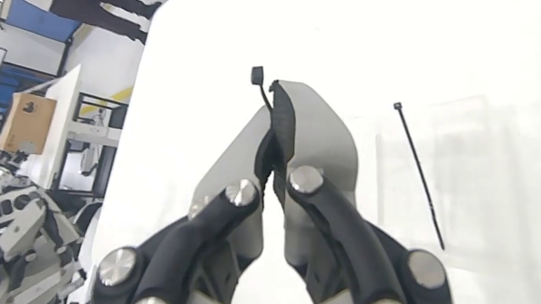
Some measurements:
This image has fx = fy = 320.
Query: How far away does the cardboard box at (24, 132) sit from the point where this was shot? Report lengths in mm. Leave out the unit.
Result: 1537
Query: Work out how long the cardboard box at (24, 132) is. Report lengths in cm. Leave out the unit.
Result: 28.0
